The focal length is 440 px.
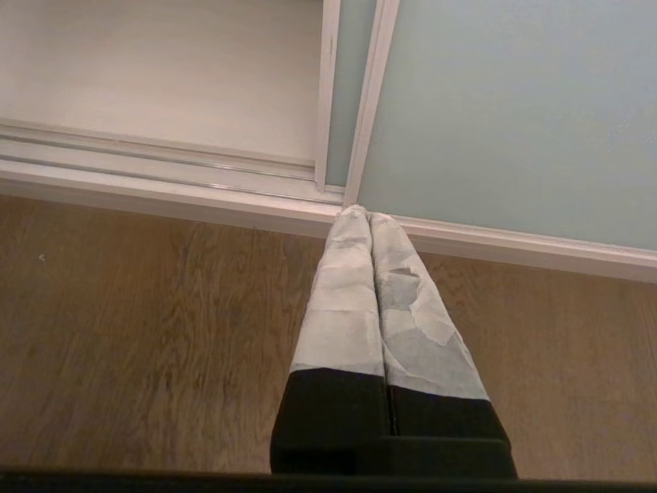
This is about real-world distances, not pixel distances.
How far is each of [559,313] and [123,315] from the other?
2.356ft

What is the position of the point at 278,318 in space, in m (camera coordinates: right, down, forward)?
(-0.081, 0.114, 0.706)

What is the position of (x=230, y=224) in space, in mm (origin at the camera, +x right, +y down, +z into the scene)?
(-172, -38, 768)

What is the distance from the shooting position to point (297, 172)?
746mm

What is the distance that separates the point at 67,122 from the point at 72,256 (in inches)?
9.01

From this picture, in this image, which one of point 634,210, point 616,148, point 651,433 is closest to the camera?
point 616,148

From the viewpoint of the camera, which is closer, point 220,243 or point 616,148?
point 616,148

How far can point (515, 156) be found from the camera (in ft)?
1.81

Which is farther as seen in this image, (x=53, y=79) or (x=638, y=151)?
(x=53, y=79)

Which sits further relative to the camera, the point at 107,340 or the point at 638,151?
the point at 107,340

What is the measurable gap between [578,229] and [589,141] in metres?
0.20

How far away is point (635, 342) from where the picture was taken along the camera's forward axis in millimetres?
740

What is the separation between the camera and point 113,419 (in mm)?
622

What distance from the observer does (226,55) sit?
2.737ft

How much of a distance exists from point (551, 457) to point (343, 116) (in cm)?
57.8

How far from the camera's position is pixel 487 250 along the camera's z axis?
0.75 metres

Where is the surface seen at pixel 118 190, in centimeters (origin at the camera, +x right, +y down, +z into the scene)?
(-34.6, -9.3, 71.9)

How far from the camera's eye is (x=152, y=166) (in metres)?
0.73

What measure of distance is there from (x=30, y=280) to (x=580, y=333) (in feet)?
2.98

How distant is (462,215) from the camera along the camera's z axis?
67.6 cm

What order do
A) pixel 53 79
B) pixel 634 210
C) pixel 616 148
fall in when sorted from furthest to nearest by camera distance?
1. pixel 53 79
2. pixel 634 210
3. pixel 616 148

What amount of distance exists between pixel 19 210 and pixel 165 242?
26.3 cm

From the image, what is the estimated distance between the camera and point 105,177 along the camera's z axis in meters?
0.71
